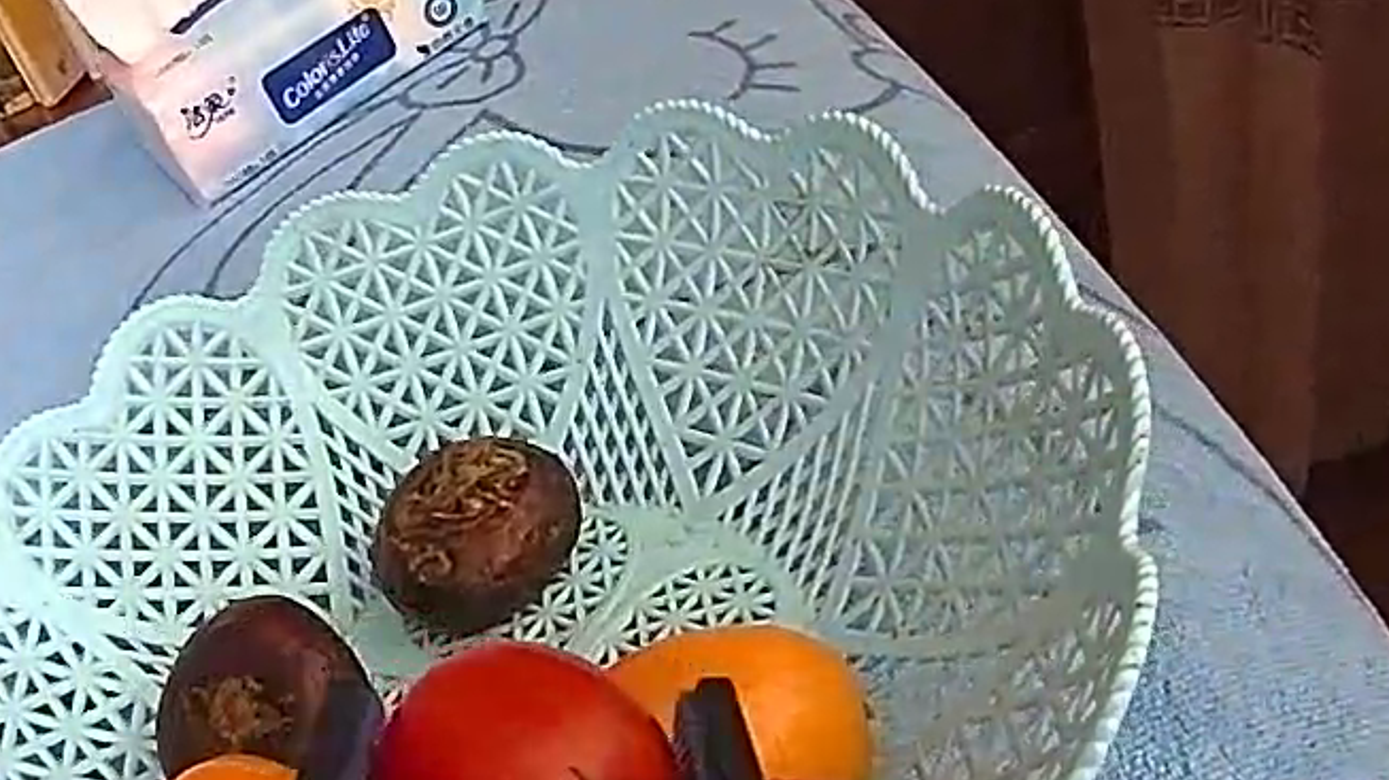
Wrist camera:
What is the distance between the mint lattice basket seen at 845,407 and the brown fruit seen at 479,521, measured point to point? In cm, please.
6.9
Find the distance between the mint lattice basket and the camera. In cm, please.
23.0
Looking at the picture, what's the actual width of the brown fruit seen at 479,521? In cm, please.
4.0
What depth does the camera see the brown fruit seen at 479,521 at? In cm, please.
23.5
